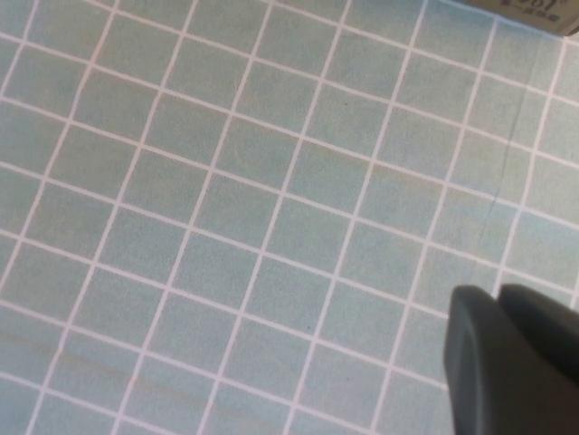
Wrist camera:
Are the camera and the spot at pixel x=471, y=79 separated by more than 0.3 meters?
1) Yes 2) No
1
Is the spot at pixel x=332, y=112 less than 0.72 meters away from where the picture was taken?
1) No 2) Yes
2
Is the separation between the spot at pixel x=95, y=39 and the camera under 0.7 meters?
1) No 2) Yes
2
Depth reading at the spot at pixel x=354, y=217?
1) 0.57 meters 2) 0.91 meters 3) 0.35 meters
3
Give the depth of the spot at pixel x=127, y=38 relative to the camera.
1) 0.37 meters 2) 0.61 meters
1
Quick one: depth of the spot at pixel x=105, y=307?
1) 0.68 meters 2) 0.34 meters 3) 0.17 meters 4) 0.09 meters
2
the depth at the spot at pixel x=248, y=50?
1) 0.37 meters 2) 0.55 meters
1
Please determine how far apart the spot at pixel x=127, y=38 and the spot at pixel x=248, y=50 are.
1) 0.02 meters 2) 0.04 meters 3) 0.08 meters 4) 0.05 meters
3
